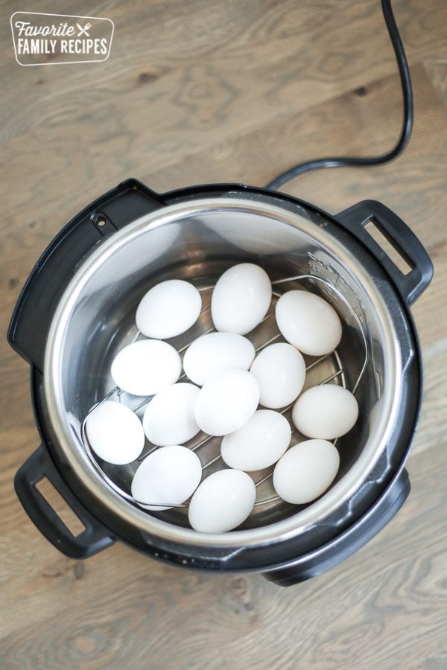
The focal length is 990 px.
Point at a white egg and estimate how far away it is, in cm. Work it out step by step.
Pixel: (241, 298)
Endpoints: (225, 331), (256, 265)
Apparent span = √((256 - 225)² + (331 - 265)²) = 73 px
True span ≈ 5.5 cm
Distance from the camera = focal length · true span / apparent span = 990 · 5.5 / 73 = 74.6 cm
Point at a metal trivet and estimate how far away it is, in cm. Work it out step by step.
Pixel: (259, 344)
Endpoints: (105, 480), (353, 310)
Apparent span = √((353 - 105)² + (480 - 310)²) = 301 px
True span ≈ 23.4 cm
Distance from the camera = focal length · true span / apparent span = 990 · 23.4 / 301 = 77.0 cm
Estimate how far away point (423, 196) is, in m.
0.82
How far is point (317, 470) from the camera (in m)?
0.71
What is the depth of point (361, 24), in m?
0.85
